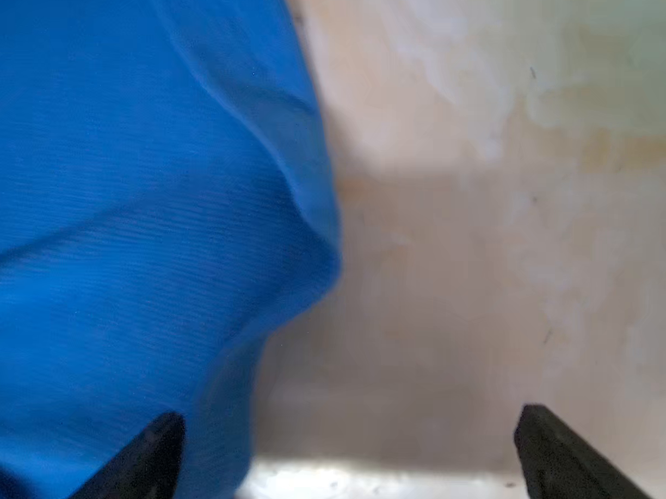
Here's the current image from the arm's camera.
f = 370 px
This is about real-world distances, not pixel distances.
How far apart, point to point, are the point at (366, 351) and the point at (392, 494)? 4.1 centimetres.
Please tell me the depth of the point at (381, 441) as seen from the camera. 11.3 centimetres.
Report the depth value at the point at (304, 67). 10.6 centimetres.
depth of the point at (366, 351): 11.2 centimetres.
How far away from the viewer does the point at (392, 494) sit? 11.3 centimetres.
